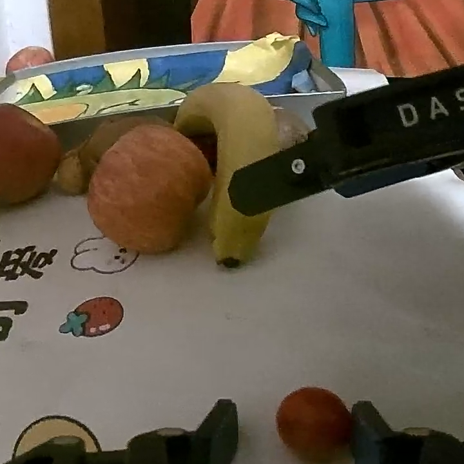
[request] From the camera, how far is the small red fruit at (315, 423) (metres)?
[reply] 0.152 metres
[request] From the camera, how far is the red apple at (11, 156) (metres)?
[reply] 0.245 metres
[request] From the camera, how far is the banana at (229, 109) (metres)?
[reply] 0.252 metres
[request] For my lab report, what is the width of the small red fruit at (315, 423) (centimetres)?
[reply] 2.6 centimetres
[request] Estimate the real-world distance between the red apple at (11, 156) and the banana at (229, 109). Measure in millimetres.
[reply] 138 millimetres
